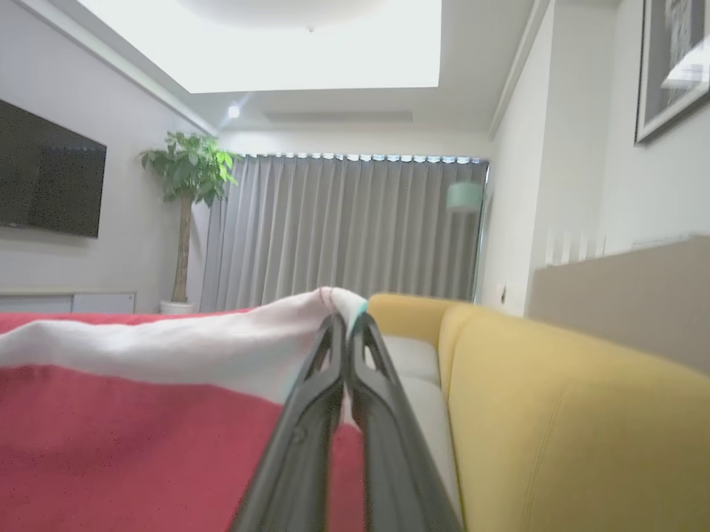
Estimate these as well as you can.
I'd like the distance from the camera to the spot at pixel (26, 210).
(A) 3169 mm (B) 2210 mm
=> B
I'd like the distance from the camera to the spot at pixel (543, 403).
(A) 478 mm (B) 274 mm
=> A
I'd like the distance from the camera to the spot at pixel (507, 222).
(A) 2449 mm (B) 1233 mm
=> A
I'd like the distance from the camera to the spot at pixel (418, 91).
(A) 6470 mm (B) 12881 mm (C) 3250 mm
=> C
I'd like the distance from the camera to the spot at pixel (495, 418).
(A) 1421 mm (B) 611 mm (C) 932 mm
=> B
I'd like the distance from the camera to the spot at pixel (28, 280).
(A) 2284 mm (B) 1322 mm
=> A
